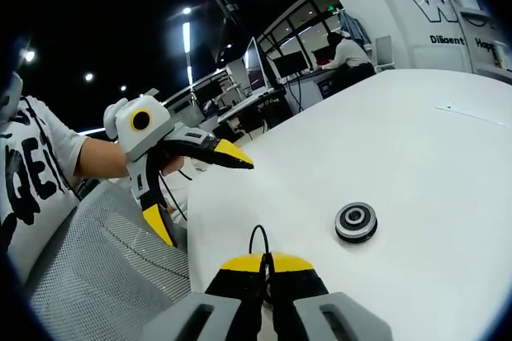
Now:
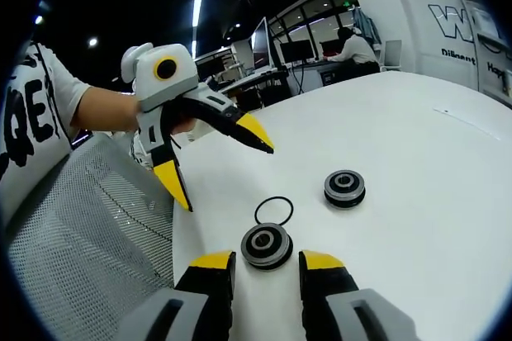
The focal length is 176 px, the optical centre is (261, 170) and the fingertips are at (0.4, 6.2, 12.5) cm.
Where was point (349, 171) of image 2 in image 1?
[359, 203]
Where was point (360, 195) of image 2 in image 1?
[372, 228]
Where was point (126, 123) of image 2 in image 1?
[122, 171]
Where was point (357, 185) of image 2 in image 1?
[368, 218]
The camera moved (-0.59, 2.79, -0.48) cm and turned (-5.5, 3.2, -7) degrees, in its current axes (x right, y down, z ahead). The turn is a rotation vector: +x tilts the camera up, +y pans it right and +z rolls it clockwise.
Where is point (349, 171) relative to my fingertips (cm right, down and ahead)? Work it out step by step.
Same point in image 1: (359, 203)
Lens distortion: too large to triangulate
Depth by eye ≈ 16.7 cm
Right of the camera ≈ 9.2 cm
Down from the camera ≈ 0.0 cm
From the fingertips = (right, down, depth) − fingertips = (9.2, 0.0, 16.7) − (0.4, 6.2, 12.5) = (8.8, -6.2, 4.2) cm
If I closed now, would that point be between the fingertips? no
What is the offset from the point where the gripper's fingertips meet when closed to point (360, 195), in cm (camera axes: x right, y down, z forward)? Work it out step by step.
Same point in image 1: (372, 228)
Lens distortion: too large to triangulate
Depth by eye ≈ 14.5 cm
Right of the camera ≈ 9.3 cm
Down from the camera ≈ 2.3 cm
From the fingertips = (right, down, depth) − fingertips = (9.3, 2.3, 14.5) − (0.4, 6.2, 12.5) = (8.9, -3.9, 2.0) cm
If I closed now, would that point be between the fingertips? no
